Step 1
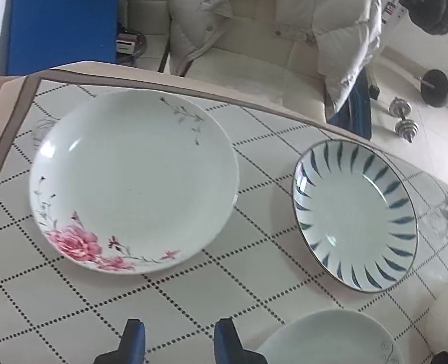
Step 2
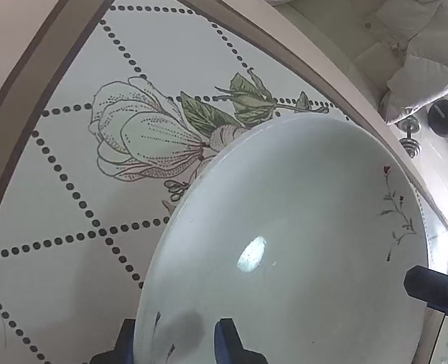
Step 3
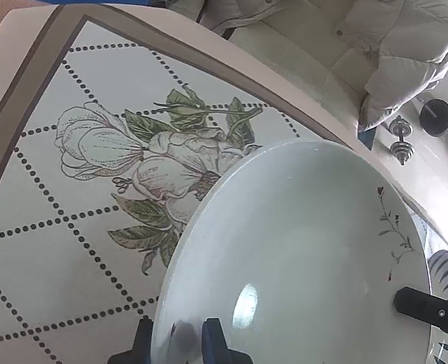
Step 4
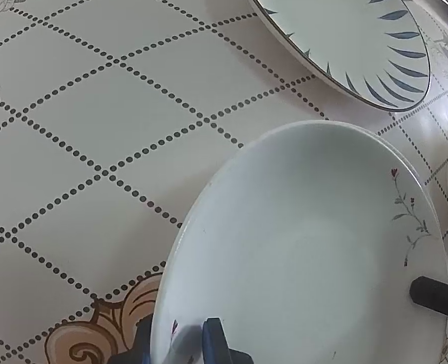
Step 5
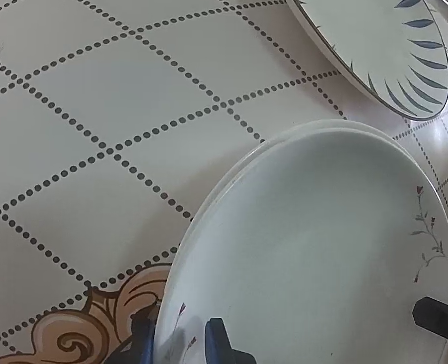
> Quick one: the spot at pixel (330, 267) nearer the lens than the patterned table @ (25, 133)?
no
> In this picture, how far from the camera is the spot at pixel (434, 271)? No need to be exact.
0.16 meters
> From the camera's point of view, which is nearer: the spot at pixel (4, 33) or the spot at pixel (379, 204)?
the spot at pixel (4, 33)
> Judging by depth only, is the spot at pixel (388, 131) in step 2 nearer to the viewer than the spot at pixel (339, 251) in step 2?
no
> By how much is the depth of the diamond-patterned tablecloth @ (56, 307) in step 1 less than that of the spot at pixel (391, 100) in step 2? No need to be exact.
0.46 meters
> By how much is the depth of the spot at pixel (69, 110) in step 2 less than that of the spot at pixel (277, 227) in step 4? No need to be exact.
0.03 meters
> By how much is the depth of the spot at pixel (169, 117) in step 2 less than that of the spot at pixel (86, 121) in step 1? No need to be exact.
0.17 meters
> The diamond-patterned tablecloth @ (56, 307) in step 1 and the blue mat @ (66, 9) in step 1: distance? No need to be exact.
0.73 meters
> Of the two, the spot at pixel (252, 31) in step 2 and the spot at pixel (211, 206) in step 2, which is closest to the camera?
the spot at pixel (211, 206) in step 2
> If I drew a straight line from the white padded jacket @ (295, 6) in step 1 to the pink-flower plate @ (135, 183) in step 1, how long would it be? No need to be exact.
0.68 meters
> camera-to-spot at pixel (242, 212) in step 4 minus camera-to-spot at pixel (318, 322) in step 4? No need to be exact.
-0.02 meters
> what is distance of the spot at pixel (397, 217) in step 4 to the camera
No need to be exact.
0.17 meters
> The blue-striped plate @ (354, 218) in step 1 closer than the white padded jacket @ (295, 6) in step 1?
yes
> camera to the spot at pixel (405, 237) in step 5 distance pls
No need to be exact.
0.17 meters
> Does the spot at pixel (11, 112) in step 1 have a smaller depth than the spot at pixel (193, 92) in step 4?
no
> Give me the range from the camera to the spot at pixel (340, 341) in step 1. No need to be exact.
0.24 meters
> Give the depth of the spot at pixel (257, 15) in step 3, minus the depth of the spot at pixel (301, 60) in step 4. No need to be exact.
0.47 meters
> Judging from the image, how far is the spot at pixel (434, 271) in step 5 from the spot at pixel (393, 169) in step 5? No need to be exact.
0.08 meters
